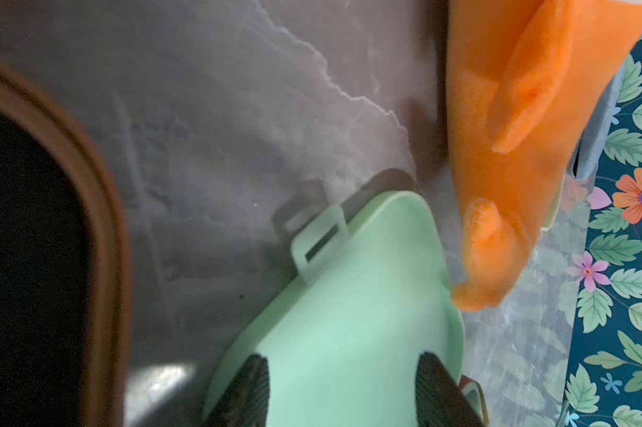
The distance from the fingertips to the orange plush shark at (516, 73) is 3.8 in.
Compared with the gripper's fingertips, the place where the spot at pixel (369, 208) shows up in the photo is higher.
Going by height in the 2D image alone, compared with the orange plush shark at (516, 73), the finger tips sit lower.
